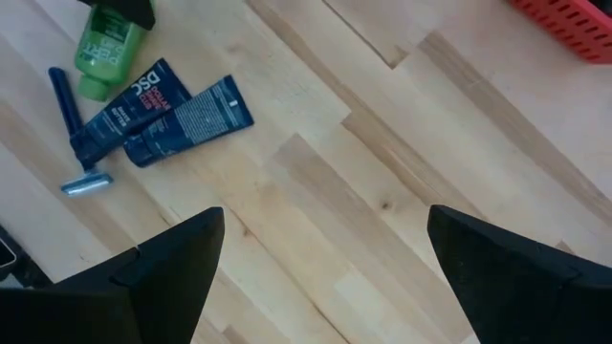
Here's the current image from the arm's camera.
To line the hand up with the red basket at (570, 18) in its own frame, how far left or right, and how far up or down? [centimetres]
15.4cm to the right, 7.8cm up.
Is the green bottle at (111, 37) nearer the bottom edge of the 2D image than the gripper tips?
No.
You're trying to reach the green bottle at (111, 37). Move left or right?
Left.
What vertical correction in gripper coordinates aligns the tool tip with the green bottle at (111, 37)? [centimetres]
7.0cm up.
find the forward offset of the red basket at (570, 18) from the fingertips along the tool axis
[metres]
Around 0.118m.
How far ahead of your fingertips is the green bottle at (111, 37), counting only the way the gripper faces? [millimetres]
Around 174mm.
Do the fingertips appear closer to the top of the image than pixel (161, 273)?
Yes.
